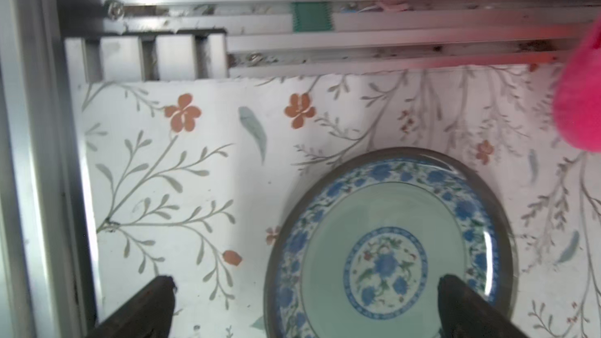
<question>From the jaws, how far left or right is the plate at [401, 221]? Answer in cm. Reply in plain English.</question>
<answer>About 4.9 cm to the right, I think.</answer>
<question>How far does the hand have to reach forward to get level with the plate at [401, 221]? Answer in cm. Reply in plain English.</question>
<answer>About 6.3 cm.</answer>
